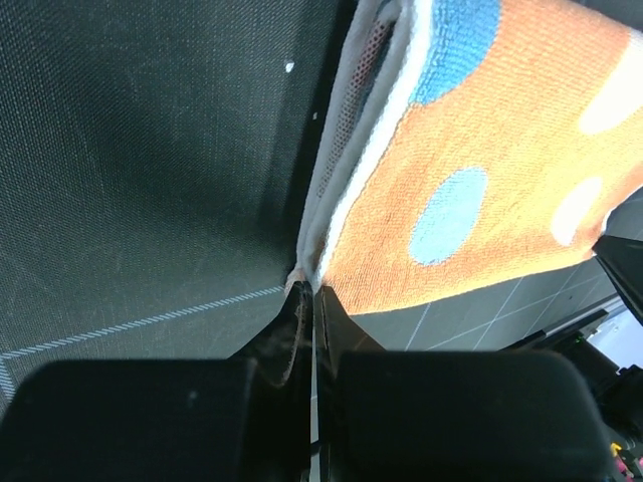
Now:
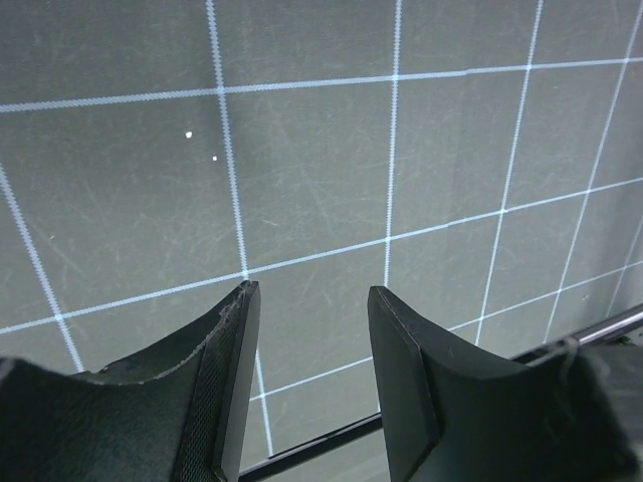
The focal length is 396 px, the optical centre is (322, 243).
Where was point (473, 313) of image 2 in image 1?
[489, 317]
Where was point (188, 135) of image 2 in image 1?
[289, 66]
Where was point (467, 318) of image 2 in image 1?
[482, 322]
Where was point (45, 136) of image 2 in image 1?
out of view
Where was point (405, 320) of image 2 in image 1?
on the gripper
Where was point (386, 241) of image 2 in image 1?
hidden
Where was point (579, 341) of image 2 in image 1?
[545, 335]
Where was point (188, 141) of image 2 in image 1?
[285, 79]
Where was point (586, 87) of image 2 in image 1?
out of view
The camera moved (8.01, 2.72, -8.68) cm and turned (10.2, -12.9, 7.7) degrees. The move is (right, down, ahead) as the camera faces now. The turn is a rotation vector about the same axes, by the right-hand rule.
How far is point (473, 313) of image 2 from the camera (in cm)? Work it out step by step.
Match in image 1: (489, 317)
Lens distortion: small
Corrected for the turn = (489, 317) rotated by (-10.2, 12.9, -7.7) degrees = (636, 375)
Shift in x = 636 − 473 = 163 px
Pixels from centre = 636 − 322 = 314 px
Depth = (focal length × move right − pixels from centre × move ahead) ÷ shift = (396 × 8.01 − 314 × (-8.68)) ÷ 163 = (3171.96 − (-2725.52)) ÷ 163 = 5897.48 ÷ 163 = 36.2 cm
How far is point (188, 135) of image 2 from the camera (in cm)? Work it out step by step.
Match in image 1: (289, 66)
Lens distortion: small
Corrected for the turn = (289, 66) rotated by (-10.2, 12.9, -7.7) degrees = (360, 145)
Shift in x = 360 − 188 = 172 px
Pixels from centre = 360 − 322 = 38 px
Depth = (focal length × move right − pixels from centre × move ahead) ÷ shift = (396 × 8.01 − 38 × (-8.68)) ÷ 172 = (3171.96 − (-329.84)) ÷ 172 = 3501.8 ÷ 172 = 20.4 cm
